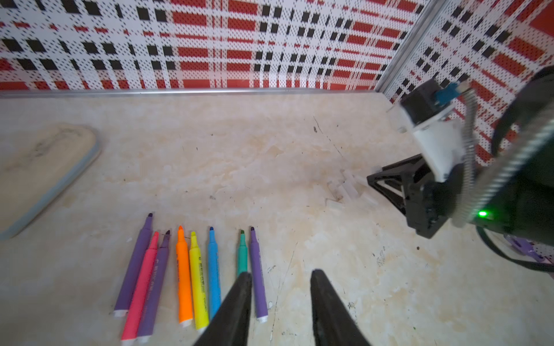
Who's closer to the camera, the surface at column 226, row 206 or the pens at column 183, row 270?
The pens at column 183, row 270.

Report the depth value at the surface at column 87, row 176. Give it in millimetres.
Around 317 millimetres.

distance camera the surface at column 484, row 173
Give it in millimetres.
Around 179 millimetres.

